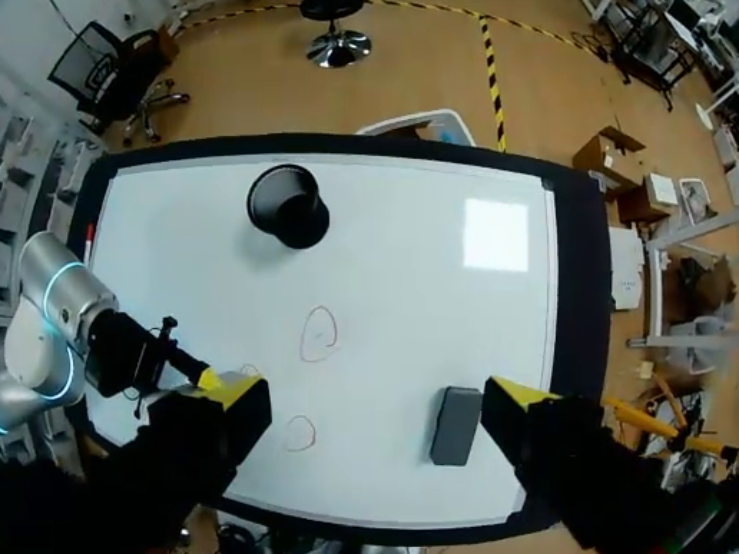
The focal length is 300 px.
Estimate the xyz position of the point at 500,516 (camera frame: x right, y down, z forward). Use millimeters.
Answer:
(218, 400, 349)

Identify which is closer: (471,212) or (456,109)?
(471,212)

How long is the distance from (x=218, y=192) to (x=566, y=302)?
0.586m

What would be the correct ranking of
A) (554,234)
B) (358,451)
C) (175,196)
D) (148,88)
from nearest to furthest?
(358,451) < (554,234) < (175,196) < (148,88)

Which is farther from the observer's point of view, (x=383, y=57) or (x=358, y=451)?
(x=383, y=57)

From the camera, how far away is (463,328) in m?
0.397

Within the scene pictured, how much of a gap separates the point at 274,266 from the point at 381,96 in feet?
4.245

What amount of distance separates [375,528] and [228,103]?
74.82 inches

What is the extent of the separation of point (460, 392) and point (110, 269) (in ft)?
2.155

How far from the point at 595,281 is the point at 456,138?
859 mm

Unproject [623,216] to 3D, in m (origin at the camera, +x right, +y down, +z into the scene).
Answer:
(1.347, -0.314, 1.153)

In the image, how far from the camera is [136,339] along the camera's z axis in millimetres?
268

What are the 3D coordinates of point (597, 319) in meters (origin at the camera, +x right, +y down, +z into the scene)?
(0.374, 0.072, 0.388)

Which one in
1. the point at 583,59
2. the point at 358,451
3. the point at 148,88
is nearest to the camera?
the point at 358,451

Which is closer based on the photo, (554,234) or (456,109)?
(554,234)

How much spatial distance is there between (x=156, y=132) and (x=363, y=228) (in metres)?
1.820

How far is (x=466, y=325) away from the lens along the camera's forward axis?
0.397 m

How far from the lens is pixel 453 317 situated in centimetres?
40.0

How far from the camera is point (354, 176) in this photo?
43.4 cm

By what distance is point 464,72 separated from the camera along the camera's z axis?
1.332 m

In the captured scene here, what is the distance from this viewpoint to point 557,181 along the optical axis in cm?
42.1

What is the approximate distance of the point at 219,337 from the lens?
411mm

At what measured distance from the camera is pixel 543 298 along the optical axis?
1.301 feet
